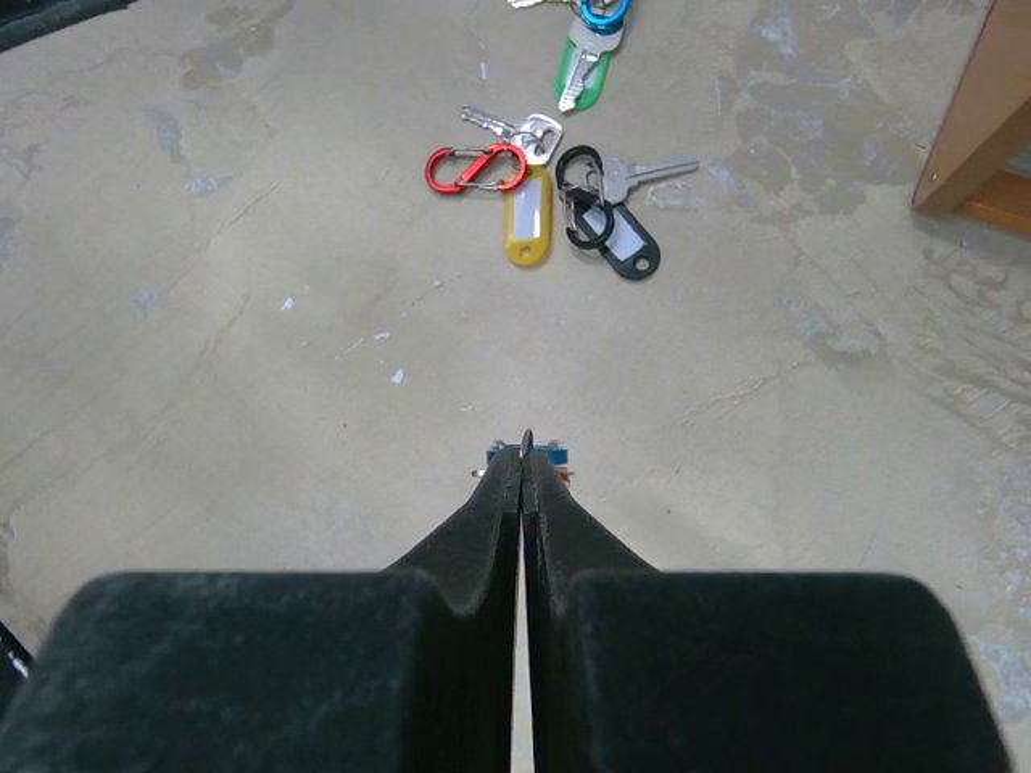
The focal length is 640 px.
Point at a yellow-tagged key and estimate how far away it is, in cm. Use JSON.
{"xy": [527, 205], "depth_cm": 29.5}
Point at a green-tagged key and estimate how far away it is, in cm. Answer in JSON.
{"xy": [588, 49], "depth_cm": 30.0}
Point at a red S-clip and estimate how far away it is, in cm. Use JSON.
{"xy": [485, 157], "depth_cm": 29.9}
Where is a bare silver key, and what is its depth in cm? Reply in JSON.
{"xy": [621, 176], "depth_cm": 28.9}
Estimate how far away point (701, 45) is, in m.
0.292
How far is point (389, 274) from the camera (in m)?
0.309
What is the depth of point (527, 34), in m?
0.309
